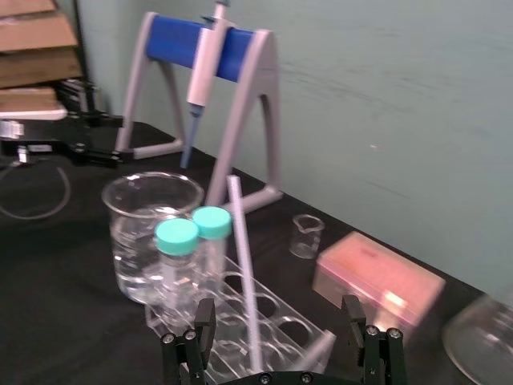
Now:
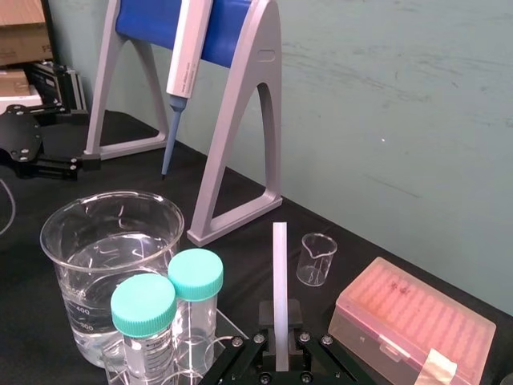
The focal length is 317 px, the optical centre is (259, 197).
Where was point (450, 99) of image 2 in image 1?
[428, 110]
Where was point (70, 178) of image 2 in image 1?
[112, 167]
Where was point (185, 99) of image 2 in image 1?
[202, 107]
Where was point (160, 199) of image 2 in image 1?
[185, 178]
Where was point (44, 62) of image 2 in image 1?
[70, 80]
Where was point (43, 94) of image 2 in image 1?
[68, 108]
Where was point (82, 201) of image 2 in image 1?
[128, 178]
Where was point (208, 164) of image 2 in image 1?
[219, 158]
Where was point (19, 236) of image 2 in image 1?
[68, 215]
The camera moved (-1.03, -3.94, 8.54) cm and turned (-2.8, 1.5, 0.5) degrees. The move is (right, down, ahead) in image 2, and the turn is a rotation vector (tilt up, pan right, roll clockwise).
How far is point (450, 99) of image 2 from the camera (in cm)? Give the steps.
In image 1: (428, 110)
Lens distortion: small
Without the rotation = (428, 110) rotated by (2.8, -1.5, -0.5) degrees = (419, 93)
Parallax in x = 419 − 450 = -31 px
Pixels from centre = 419 − 259 = 160 px
Depth = (focal length × move right − pixels from centre × move ahead) / parallax = (317 × (-1.03) − 160 × 8.54) / (-31) = (-326.51 − 1366.4) / (-31) = -1692.91 / (-31) = 54.6 cm
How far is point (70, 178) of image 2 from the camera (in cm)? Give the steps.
In image 1: (112, 167)
Lens distortion: small
Without the rotation = (112, 167) rotated by (2.8, -1.5, -0.5) degrees = (101, 152)
Parallax in x = 101 − 70 = 31 px
Pixels from centre = 101 − 259 = -158 px
Depth = (focal length × move right − pixels from centre × move ahead) / parallax = (317 × (-1.03) − (-158) × 8.54) / 31 = (-326.51 − (-1349.32)) / 31 = 1022.81 / 31 = 33.0 cm
